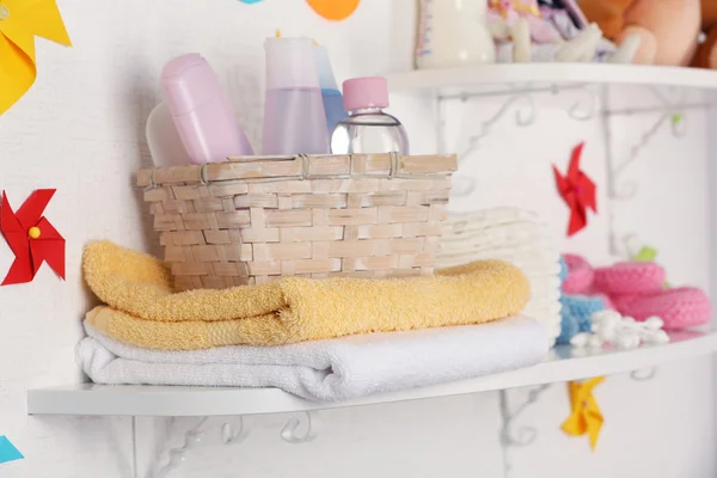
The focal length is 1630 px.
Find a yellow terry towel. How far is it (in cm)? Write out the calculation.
Pixel: (287, 302)
Edges: (90, 313), (527, 299)
Apparent size = √((527 - 90)² + (313 - 299)²) = 437 px
Physical size ≈ 31.0 cm
Depth = focal length × physical size / apparent size = 1630 × 31.0 / 437 = 115.6 cm
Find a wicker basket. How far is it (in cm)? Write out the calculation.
Pixel: (298, 216)
Edges: (154, 224), (443, 209)
Apparent size = √((443 - 154)² + (224 - 209)²) = 289 px
Physical size ≈ 21.0 cm
Depth = focal length × physical size / apparent size = 1630 × 21.0 / 289 = 118.4 cm
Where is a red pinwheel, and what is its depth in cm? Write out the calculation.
Pixel: (576, 191)
Edges: (573, 149), (580, 230)
Apparent size = √((580 - 573)² + (230 - 149)²) = 81 px
Physical size ≈ 8.6 cm
Depth = focal length × physical size / apparent size = 1630 × 8.6 / 81 = 173.1 cm
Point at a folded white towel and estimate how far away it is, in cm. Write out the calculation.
Pixel: (328, 360)
Edges: (87, 371), (546, 353)
Apparent size = √((546 - 87)² + (371 - 353)²) = 459 px
Physical size ≈ 32.0 cm
Depth = focal length × physical size / apparent size = 1630 × 32.0 / 459 = 113.6 cm
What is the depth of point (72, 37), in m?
1.200
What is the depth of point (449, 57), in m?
1.477
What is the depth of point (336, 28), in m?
1.458
